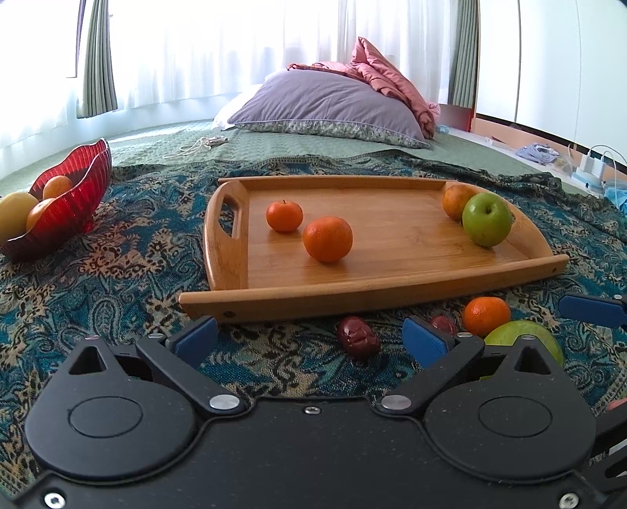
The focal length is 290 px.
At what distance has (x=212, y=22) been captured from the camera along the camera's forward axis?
116.4 centimetres

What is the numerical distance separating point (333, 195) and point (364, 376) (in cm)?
27.1

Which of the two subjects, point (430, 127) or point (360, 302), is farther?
point (430, 127)

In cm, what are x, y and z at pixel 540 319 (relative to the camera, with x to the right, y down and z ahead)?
(19.6, 6.2, 18.7)

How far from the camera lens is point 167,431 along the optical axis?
0.044 metres

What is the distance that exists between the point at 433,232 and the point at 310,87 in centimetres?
82.2

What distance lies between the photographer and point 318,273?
0.231 m

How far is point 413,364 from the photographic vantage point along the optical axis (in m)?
0.161

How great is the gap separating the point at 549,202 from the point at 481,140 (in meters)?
0.980

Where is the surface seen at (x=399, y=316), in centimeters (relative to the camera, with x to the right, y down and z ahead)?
(6.3, 5.0, 19.9)

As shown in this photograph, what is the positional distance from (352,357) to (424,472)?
128mm

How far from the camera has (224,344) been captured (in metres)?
0.170

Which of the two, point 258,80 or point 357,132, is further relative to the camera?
point 258,80

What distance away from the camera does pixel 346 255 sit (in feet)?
0.782

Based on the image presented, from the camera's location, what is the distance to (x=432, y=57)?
1.416m

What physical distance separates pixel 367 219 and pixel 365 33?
5.216ft

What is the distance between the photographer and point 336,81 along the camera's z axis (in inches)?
36.79

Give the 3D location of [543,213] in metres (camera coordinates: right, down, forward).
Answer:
(0.423, -0.060, 0.407)

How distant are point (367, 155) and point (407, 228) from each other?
1.166 ft

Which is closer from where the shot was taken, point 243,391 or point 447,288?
point 243,391

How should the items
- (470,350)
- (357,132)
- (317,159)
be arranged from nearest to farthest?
(470,350), (317,159), (357,132)

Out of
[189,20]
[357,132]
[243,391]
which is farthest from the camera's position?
[189,20]

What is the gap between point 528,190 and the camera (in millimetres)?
482
